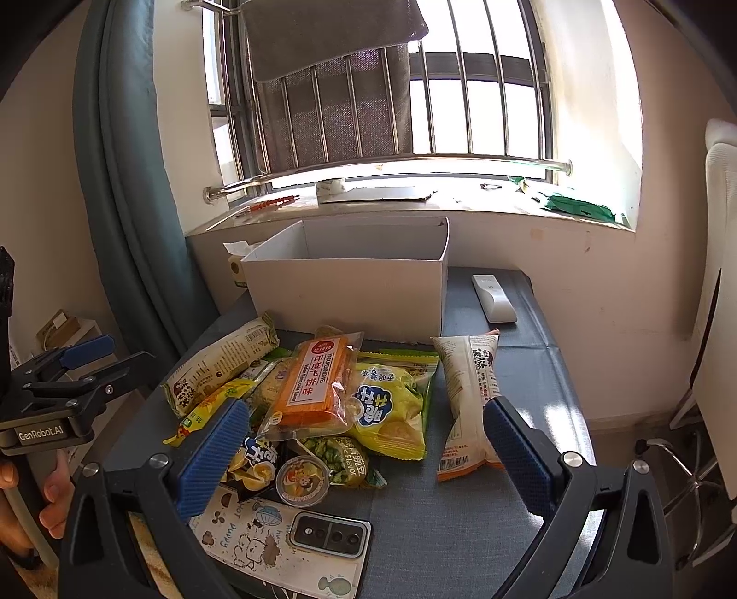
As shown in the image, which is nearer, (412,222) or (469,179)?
(412,222)

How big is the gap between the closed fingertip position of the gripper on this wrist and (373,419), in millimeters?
109

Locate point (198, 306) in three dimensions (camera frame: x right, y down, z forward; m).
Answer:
(-0.478, -0.034, 0.725)

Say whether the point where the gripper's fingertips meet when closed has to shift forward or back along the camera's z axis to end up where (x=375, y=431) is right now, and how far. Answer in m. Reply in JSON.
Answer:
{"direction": "forward", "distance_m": 0.091}

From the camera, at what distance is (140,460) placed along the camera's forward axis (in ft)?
0.762

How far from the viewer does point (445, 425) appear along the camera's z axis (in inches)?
10.31

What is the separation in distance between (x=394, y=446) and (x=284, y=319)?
0.877ft

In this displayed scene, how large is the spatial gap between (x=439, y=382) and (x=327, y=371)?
13.1cm

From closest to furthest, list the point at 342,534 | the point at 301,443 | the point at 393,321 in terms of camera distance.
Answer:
the point at 342,534 → the point at 301,443 → the point at 393,321

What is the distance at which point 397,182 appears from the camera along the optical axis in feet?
2.933

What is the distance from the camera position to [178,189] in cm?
67.8

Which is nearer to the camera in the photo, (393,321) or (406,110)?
(393,321)

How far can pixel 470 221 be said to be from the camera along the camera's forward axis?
50.8 centimetres

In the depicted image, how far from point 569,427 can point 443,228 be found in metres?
0.371

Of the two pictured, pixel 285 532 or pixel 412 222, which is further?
pixel 412 222

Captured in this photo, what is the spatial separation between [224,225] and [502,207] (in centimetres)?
70.2

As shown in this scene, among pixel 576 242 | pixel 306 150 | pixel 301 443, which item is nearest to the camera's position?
pixel 301 443

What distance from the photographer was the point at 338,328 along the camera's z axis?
1.288 ft

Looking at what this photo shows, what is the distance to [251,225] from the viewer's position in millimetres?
624

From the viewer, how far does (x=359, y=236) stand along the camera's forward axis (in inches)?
20.45

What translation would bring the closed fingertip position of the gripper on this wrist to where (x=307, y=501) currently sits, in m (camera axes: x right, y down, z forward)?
(-0.045, 0.106, 0.054)

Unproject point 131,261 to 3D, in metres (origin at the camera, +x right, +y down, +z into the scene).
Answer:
(-0.637, -0.156, 0.571)

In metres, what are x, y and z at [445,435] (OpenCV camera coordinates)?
(0.080, 0.115, 0.252)

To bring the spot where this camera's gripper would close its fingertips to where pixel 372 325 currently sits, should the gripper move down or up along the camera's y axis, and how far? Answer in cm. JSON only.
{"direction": "up", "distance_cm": 2.6}

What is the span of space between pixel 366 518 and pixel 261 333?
9.85 inches

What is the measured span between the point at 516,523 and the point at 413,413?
0.139 m

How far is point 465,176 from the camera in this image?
927mm
